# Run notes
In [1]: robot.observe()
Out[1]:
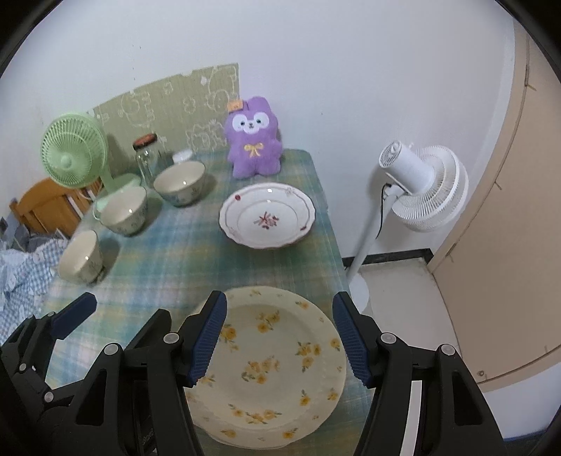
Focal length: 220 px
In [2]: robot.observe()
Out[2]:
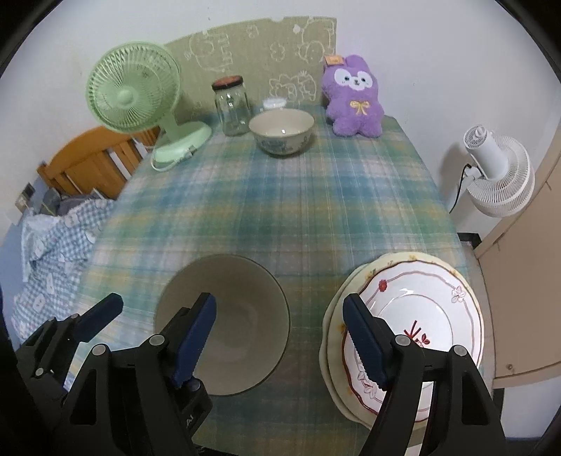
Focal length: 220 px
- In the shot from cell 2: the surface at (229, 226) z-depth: 0.329 m
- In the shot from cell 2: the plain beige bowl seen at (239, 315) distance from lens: 0.196 m
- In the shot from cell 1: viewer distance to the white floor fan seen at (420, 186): 0.503 m
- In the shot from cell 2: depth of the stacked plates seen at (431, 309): 0.201 m
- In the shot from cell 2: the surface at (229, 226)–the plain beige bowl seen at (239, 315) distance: 0.167 m
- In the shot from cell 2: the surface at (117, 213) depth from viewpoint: 0.387 m
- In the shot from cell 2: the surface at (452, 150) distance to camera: 0.540 m
